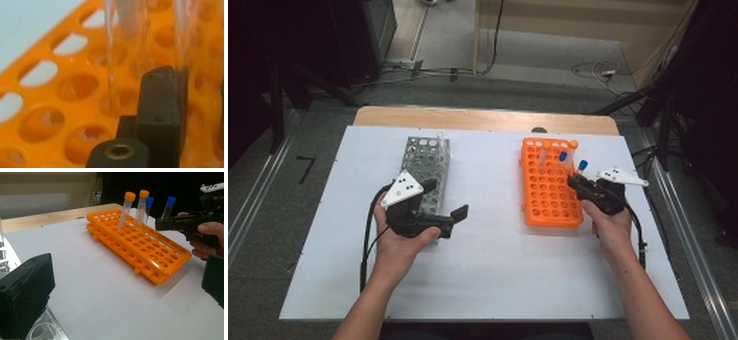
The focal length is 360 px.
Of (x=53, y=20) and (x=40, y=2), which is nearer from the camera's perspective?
(x=53, y=20)

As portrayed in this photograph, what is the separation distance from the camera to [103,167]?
7.0 cm

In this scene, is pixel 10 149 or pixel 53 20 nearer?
pixel 10 149

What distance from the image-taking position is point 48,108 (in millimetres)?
148

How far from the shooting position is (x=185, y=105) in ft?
0.267

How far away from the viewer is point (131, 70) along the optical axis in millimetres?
141

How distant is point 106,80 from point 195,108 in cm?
7.4

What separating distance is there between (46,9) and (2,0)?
0.047 meters

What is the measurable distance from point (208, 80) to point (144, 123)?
1.7 centimetres

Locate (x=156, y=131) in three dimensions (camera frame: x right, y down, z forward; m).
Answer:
(0.010, 0.010, 0.076)

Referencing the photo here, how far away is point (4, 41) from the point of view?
0.280 metres

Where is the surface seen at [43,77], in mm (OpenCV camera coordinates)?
(-30, -3, 169)

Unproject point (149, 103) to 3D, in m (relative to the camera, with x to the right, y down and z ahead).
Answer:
(0.009, 0.005, 0.084)

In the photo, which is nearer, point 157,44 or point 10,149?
point 10,149

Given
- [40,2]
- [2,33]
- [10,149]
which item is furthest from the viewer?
[40,2]

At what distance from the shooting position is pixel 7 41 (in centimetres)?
27.9

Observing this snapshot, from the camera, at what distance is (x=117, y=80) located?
5.63 inches

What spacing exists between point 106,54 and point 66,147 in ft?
0.154

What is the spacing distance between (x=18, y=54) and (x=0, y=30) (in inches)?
1.54

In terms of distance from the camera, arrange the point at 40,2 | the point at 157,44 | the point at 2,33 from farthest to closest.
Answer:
the point at 40,2
the point at 2,33
the point at 157,44

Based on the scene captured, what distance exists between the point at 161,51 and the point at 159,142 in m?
0.086

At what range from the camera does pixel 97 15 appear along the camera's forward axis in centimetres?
19.3

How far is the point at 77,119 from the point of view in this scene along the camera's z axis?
5.51 inches
